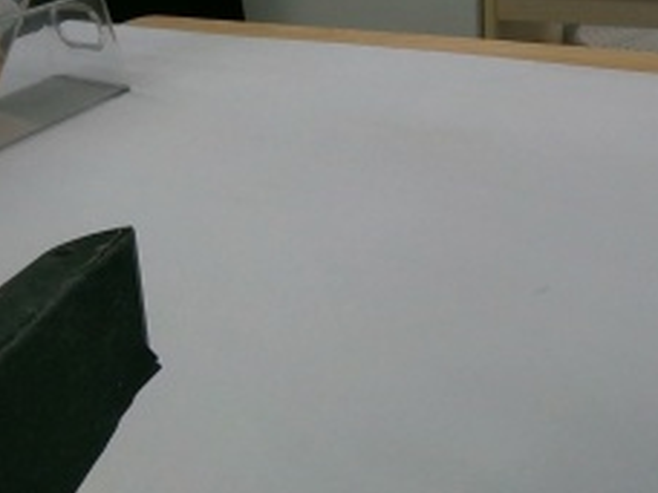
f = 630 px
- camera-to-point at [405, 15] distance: 1.588 m.
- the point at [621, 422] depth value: 0.174 m.
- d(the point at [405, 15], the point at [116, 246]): 1.635 m.
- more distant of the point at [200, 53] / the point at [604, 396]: The point at [200, 53].
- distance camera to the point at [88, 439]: 0.079 m.
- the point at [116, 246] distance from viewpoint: 0.085 m.
